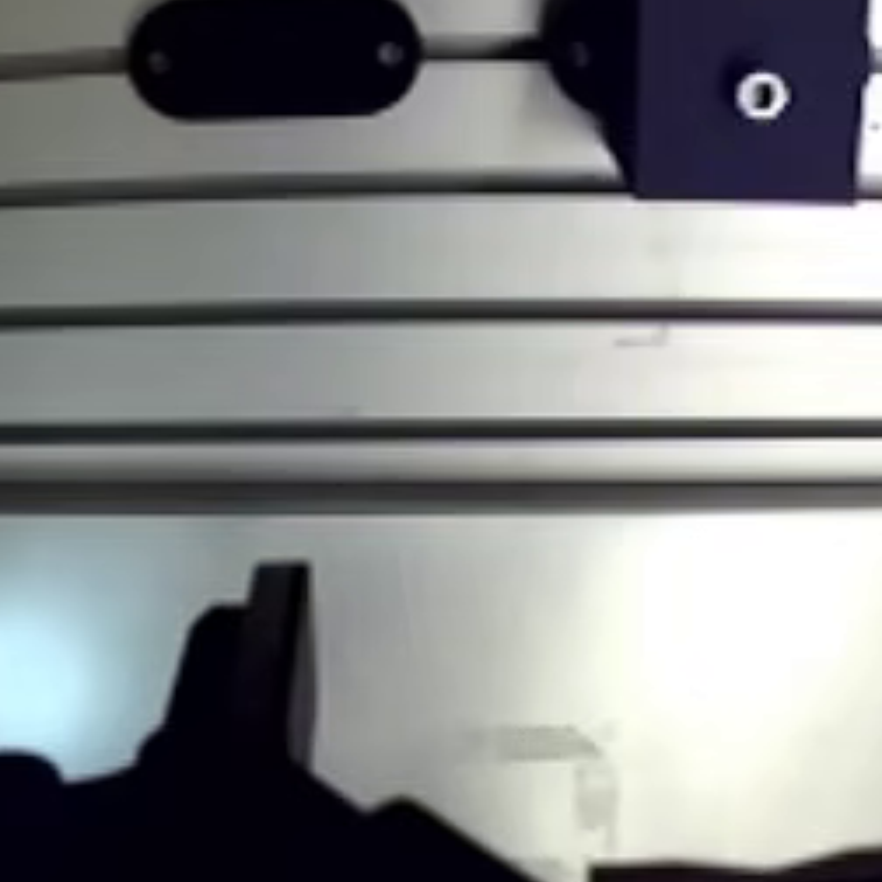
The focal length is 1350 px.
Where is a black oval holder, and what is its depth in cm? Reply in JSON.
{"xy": [274, 54], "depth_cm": 45.1}
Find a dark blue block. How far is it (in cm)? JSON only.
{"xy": [733, 82], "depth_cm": 39.8}
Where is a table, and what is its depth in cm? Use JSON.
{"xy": [435, 358], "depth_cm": 51.9}
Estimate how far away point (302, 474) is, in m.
0.54
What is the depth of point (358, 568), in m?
0.55
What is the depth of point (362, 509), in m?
0.54
